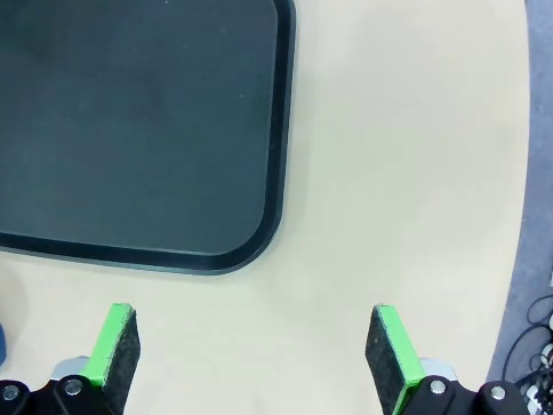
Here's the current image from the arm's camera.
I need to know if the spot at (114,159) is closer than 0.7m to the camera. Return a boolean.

True

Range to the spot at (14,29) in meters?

Around 0.304m

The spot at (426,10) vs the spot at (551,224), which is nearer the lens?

The spot at (426,10)

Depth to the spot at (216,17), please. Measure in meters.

Around 0.316m

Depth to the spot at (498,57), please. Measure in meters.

Around 0.338m

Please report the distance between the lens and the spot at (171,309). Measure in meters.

Around 0.348m

